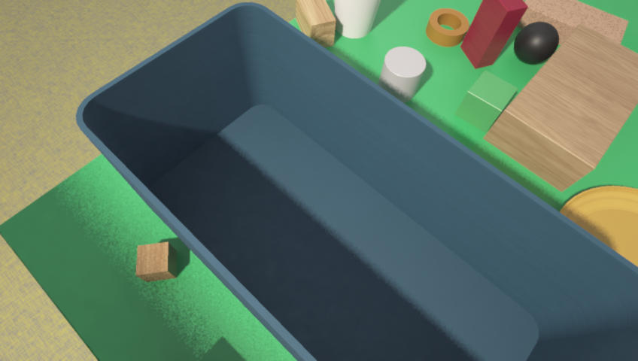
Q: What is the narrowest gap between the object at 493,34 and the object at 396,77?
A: about 88 mm
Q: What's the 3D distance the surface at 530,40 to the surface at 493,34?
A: about 60 mm
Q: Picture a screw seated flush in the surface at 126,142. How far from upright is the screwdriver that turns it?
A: about 90 degrees
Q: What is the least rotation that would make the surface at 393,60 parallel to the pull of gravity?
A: about 90 degrees
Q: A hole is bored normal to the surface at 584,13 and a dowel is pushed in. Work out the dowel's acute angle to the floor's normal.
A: about 0 degrees
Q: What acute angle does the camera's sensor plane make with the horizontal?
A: about 27 degrees
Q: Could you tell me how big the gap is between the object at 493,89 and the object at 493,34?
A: about 42 mm
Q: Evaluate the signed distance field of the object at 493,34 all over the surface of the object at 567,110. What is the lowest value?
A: about 52 mm
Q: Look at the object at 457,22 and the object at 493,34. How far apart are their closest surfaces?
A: about 5 mm
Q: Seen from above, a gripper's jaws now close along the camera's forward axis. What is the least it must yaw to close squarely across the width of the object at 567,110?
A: about 47 degrees
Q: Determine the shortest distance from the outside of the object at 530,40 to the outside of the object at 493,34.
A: about 25 mm
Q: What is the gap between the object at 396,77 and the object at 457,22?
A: about 76 mm
